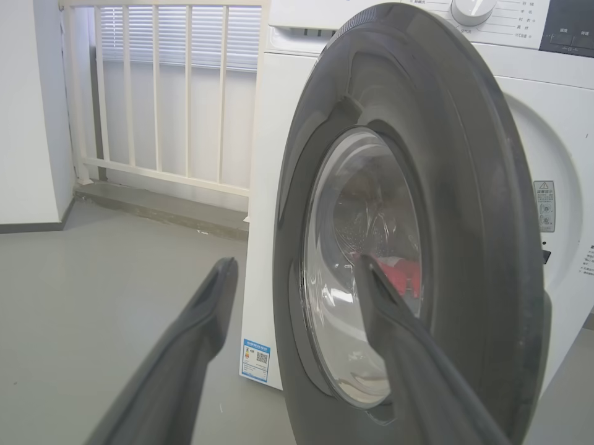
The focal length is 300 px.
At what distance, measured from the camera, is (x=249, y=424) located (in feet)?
2.134

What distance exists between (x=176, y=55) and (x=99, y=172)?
75.1cm

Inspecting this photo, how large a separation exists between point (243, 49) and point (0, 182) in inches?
43.42

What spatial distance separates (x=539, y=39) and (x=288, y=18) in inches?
14.13

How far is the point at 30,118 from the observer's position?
1.101m

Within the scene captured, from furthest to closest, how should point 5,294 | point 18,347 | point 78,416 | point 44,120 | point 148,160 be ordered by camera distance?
1. point 148,160
2. point 44,120
3. point 5,294
4. point 18,347
5. point 78,416

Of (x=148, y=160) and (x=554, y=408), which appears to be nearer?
(x=554, y=408)

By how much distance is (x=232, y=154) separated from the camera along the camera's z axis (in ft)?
4.226

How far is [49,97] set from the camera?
1130mm

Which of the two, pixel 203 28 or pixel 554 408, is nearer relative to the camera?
pixel 554 408

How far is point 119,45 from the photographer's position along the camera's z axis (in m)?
1.180

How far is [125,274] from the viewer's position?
3.584ft

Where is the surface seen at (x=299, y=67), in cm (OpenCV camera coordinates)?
(0.5, -24.9, 47.6)

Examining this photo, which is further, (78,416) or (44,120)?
(44,120)

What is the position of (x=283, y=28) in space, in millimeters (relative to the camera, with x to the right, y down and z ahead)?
(-21, -313, 473)

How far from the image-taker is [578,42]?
14.74 inches

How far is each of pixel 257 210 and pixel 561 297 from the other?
1.699 feet

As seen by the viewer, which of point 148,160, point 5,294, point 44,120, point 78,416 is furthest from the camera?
point 148,160

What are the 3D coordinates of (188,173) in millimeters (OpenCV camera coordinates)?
(-492, -223, 1361)

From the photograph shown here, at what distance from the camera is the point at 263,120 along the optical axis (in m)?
0.510

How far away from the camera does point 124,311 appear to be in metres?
0.916

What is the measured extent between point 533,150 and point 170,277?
1094 mm

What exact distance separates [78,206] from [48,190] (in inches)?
17.79
